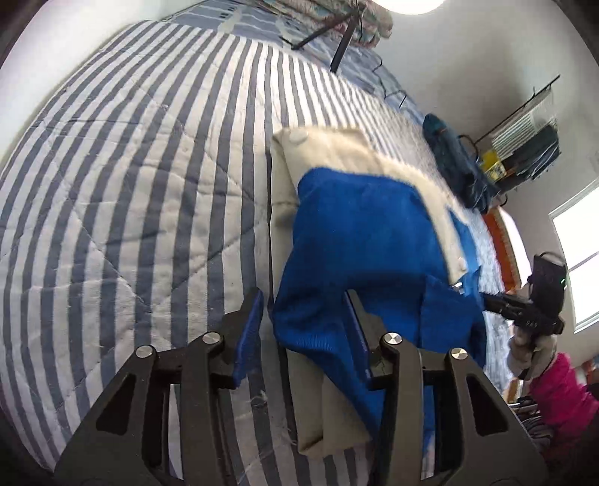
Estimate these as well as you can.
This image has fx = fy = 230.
How far is the spot at pixel (173, 341) from where the picture was taken in cm? Number only.

9.6

How much distance lies between the spot at pixel (400, 100) and the spot at pixel (218, 149), point to point in cm? Number only.

76.8

is the spot at pixel (371, 230) further away than 5.6 centimeters from cam
True or false?

true

What's the straight distance from the spot at pixel (296, 294) over to the spot at pixel (398, 319) in cm? Number only.

6.8

